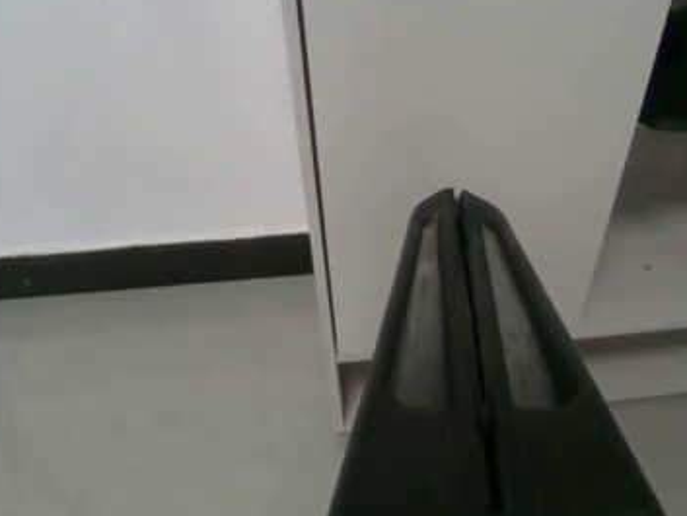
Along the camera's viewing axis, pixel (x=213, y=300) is 29 in out.
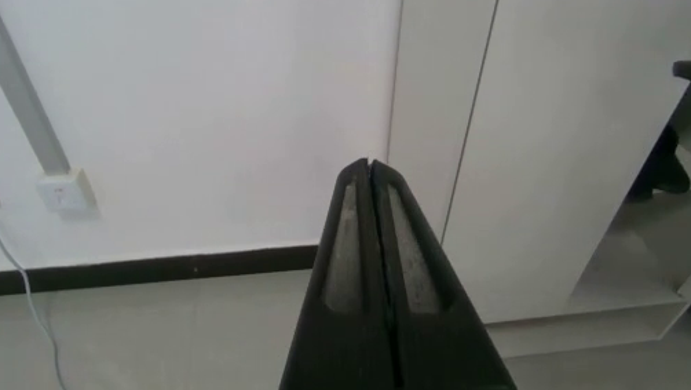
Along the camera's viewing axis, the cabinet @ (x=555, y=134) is 17 in out.
